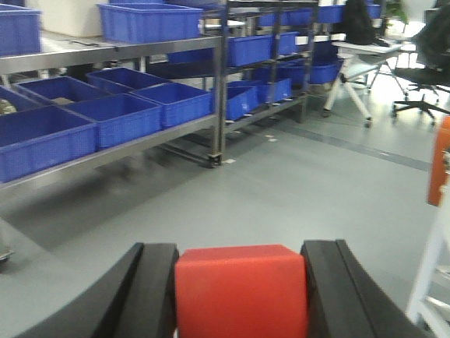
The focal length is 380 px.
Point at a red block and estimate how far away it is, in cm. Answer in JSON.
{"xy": [241, 295], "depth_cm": 9.8}
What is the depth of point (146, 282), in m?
0.094
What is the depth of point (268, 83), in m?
3.147
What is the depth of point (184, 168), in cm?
266.5
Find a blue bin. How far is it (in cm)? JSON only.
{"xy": [42, 138], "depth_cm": 160.8}
